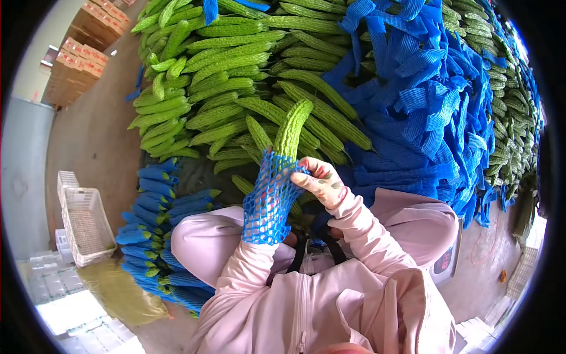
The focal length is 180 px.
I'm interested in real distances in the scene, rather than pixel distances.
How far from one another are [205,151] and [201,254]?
543 millimetres

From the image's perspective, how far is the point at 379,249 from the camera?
0.279m

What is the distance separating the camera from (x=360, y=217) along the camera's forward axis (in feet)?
0.992

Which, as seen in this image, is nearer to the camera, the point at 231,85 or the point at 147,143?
the point at 231,85

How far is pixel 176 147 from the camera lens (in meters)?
0.746

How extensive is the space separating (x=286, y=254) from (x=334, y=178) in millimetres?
267

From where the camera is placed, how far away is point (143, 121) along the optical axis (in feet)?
2.069

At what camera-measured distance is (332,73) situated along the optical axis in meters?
0.548

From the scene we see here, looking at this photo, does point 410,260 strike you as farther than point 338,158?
No

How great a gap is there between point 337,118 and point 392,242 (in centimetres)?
37.7

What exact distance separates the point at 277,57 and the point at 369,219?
2.143 ft

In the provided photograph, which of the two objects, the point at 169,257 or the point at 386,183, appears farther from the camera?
the point at 169,257

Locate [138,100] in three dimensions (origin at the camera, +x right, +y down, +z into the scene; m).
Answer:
(-0.588, -0.304, 0.570)

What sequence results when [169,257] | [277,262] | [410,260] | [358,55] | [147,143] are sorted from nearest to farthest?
[410,260] → [277,262] → [358,55] → [169,257] → [147,143]

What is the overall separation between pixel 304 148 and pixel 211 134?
1.101 ft

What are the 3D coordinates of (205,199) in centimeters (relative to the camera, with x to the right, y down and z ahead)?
(-29.3, 11.7, 71.1)

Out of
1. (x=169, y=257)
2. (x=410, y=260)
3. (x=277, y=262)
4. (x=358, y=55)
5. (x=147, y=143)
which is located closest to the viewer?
(x=410, y=260)

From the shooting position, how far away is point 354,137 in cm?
50.2

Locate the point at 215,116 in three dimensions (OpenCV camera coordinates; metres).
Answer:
(-0.217, -0.196, 0.608)

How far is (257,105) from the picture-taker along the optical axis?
55.1 centimetres

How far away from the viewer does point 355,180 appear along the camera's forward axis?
58.7cm

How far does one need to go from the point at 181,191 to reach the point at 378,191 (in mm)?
844

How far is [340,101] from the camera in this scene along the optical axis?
21.07 inches
